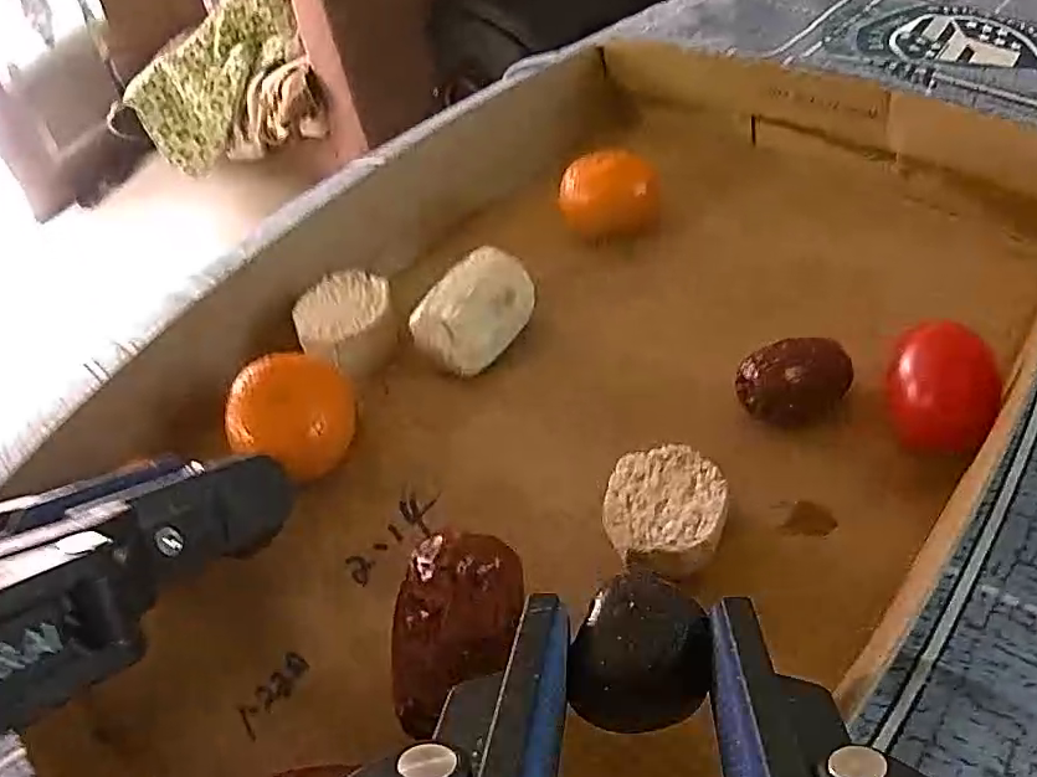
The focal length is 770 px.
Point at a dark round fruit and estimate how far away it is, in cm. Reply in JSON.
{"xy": [636, 654], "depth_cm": 10.9}
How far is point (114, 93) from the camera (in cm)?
235.4
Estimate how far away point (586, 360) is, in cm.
21.0
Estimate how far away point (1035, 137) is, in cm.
20.0
